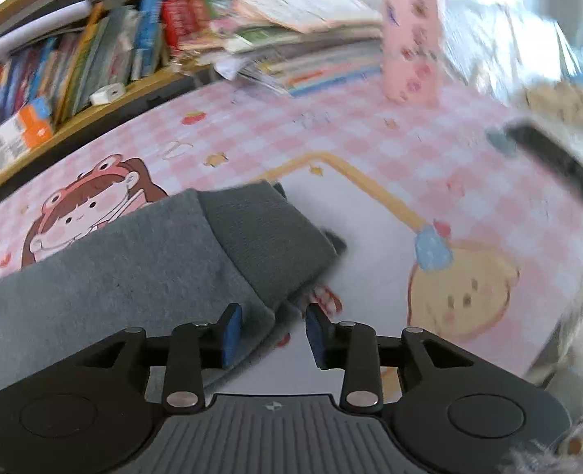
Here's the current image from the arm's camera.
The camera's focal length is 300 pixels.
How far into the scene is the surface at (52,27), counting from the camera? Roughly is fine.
The depth of the surface at (52,27) is 29cm.

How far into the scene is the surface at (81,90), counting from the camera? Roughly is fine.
The depth of the surface at (81,90) is 42cm.

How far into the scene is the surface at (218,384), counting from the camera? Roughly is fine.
The depth of the surface at (218,384) is 16cm.

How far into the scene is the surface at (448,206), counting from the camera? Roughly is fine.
The depth of the surface at (448,206) is 23cm.

